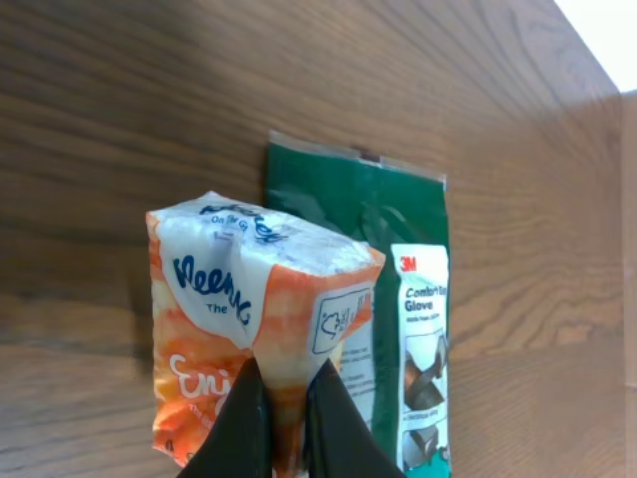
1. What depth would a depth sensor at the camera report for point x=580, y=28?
51.9 centimeters.
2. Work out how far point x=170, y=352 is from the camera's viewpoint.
10.2 centimeters.
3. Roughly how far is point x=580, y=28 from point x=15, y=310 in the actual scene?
61.9 centimeters.
